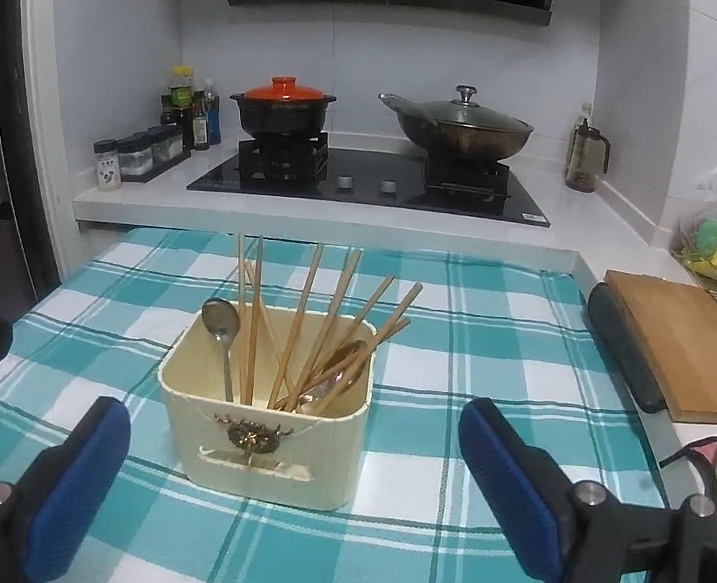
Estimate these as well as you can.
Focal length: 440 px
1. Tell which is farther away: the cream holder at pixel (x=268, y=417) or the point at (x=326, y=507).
the point at (x=326, y=507)
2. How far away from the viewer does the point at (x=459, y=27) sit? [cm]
approx. 104.5 cm
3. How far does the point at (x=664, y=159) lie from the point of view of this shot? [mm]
approx. 733 mm
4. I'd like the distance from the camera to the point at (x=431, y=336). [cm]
approx. 58.0 cm
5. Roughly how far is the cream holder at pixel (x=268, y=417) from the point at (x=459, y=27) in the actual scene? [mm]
approx. 1158 mm
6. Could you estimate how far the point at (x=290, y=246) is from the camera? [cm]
approx. 77.2 cm
